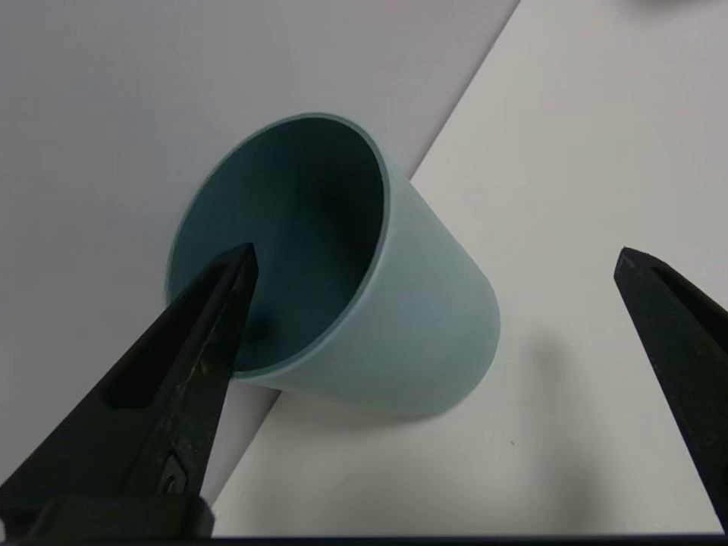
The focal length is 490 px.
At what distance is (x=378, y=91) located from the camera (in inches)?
9.73

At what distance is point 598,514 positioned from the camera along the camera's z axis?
0.536ft

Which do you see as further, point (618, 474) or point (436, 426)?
point (436, 426)

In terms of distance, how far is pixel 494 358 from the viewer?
7.90 inches

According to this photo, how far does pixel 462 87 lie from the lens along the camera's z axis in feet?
0.872

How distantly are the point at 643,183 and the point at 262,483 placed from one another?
0.218 m

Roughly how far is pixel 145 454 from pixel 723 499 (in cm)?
9.3

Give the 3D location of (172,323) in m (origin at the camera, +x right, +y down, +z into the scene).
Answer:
(-0.036, 0.009, 0.094)

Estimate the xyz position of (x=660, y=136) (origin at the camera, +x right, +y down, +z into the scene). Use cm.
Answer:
(12.5, -5.7, 19.7)

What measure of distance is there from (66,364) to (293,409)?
0.117 meters

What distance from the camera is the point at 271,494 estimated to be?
9.17 inches

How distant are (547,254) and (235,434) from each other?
0.558ft

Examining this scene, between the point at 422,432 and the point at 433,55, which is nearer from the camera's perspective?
the point at 422,432

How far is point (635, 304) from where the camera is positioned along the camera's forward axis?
10.9 centimetres

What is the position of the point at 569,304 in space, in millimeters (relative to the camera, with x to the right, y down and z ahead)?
(83, 13, 193)

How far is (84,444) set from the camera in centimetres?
7.0

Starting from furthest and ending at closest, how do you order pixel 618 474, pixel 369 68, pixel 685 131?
pixel 369 68 → pixel 685 131 → pixel 618 474

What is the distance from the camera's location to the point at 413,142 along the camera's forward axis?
268 mm

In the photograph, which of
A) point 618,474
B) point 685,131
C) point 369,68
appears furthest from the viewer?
point 369,68

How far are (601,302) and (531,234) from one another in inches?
1.66

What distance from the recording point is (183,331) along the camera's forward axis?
94mm

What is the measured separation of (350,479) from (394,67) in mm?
197

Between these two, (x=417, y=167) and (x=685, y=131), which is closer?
(x=685, y=131)
